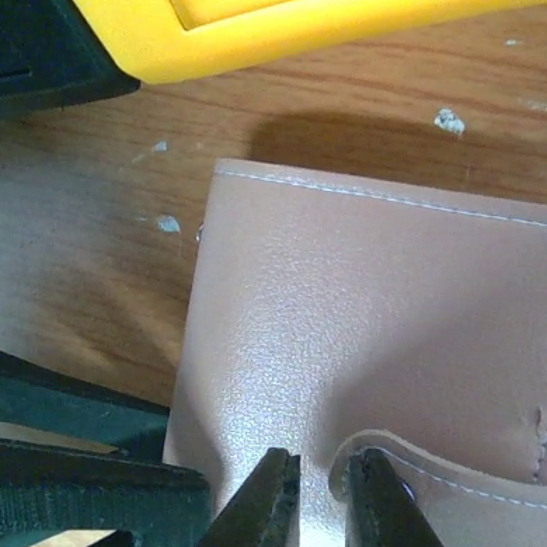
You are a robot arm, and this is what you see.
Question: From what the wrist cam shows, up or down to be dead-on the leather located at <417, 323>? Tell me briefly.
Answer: Up, as the camera sees it.

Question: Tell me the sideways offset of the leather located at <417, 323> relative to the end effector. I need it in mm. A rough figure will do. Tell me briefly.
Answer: That's 15 millimeters to the right.

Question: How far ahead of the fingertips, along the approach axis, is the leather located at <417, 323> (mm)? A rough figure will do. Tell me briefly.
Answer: Estimated 12 millimeters.

